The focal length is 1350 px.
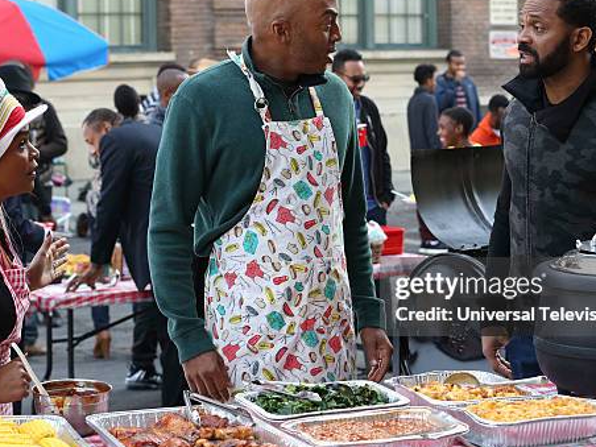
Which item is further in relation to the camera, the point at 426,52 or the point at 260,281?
the point at 426,52

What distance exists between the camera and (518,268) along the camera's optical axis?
13.8ft

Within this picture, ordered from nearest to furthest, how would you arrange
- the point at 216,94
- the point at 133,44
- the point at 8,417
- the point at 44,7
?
1. the point at 8,417
2. the point at 216,94
3. the point at 44,7
4. the point at 133,44

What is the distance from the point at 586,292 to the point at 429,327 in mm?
854

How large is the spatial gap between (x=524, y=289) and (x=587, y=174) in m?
0.38

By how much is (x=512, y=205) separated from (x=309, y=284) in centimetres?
82

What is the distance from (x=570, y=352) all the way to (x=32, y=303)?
4412 millimetres

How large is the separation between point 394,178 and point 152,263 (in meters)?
16.9

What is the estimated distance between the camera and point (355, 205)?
416 centimetres

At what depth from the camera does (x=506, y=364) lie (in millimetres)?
4306

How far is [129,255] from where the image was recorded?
24.7 feet

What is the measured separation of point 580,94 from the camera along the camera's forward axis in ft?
13.2

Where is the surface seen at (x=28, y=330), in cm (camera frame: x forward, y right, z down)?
(915, -182, 72)

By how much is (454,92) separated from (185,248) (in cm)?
1288

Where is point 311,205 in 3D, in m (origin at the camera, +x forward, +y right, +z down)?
(3.80, 0.04, -0.05)

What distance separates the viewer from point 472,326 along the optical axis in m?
4.40

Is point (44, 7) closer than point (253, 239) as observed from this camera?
No

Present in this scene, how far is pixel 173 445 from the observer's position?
304 centimetres

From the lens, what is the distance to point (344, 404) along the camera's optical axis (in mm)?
3400

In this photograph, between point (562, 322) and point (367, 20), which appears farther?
point (367, 20)

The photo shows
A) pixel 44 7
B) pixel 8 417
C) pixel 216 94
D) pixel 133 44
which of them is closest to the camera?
pixel 8 417

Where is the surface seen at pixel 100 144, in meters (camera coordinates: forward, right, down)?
(7.59, -1.11, -0.44)

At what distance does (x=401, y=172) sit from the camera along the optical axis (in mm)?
20747
